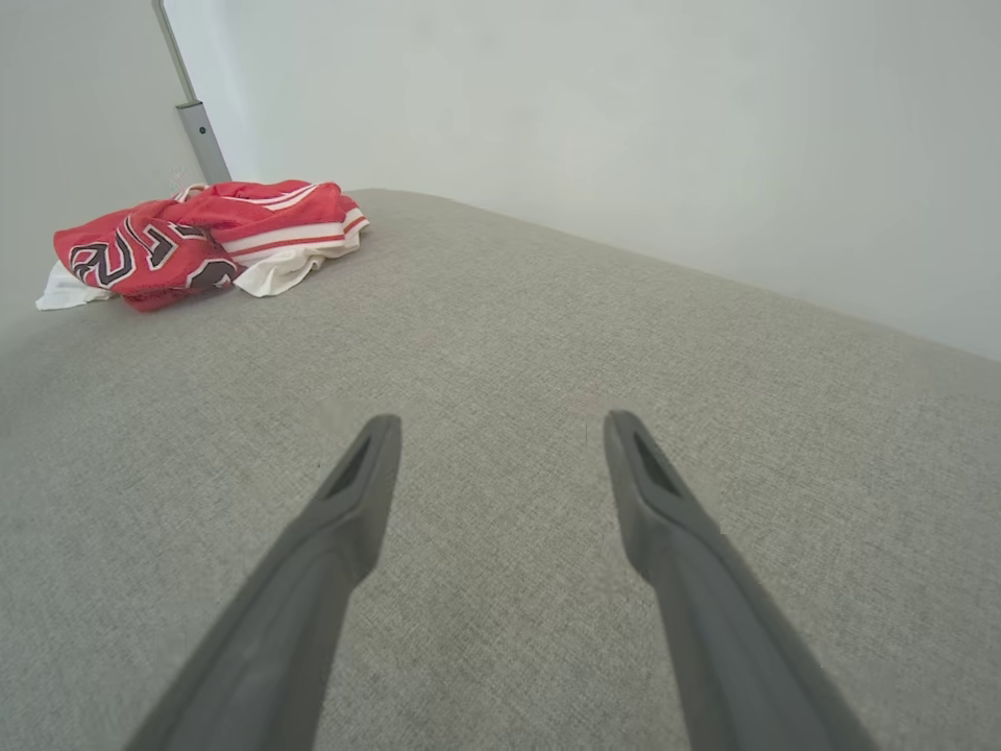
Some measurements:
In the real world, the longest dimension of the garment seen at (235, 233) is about 0.21 m.
